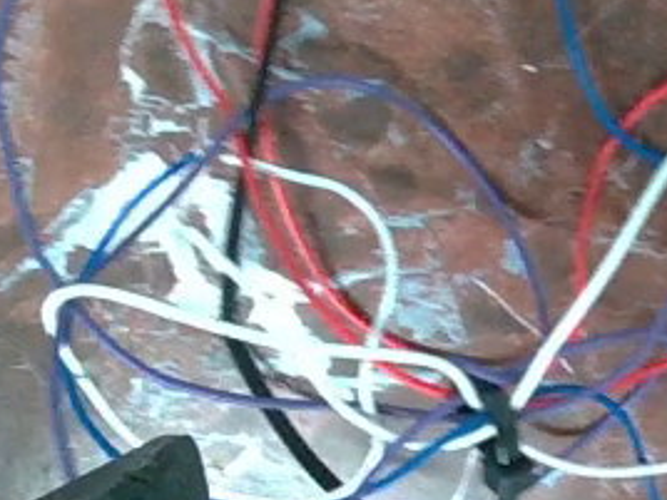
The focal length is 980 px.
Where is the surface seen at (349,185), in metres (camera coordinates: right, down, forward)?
(0.004, -0.014, 0.213)

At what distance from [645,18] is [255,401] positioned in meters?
0.121

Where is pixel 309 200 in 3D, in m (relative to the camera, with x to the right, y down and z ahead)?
(-0.005, -0.010, 0.216)

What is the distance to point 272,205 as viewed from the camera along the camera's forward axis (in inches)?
8.57

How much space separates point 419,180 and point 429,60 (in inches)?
0.98

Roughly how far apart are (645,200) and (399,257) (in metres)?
0.055

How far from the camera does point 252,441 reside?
0.234 metres

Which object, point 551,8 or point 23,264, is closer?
point 551,8

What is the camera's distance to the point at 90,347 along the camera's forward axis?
23.5cm

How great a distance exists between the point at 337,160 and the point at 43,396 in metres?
0.092

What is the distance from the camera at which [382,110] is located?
8.18 inches

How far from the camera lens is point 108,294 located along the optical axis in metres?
0.230

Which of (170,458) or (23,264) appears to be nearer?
(170,458)

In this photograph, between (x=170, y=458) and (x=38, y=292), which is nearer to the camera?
(x=170, y=458)

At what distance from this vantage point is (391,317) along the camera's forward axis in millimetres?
220

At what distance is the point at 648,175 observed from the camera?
7.89 inches

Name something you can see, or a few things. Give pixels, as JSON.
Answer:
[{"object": "wires", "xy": [441, 282]}, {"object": "small black zip tie", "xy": [501, 431]}]

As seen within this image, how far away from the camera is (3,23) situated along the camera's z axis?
8.58 inches
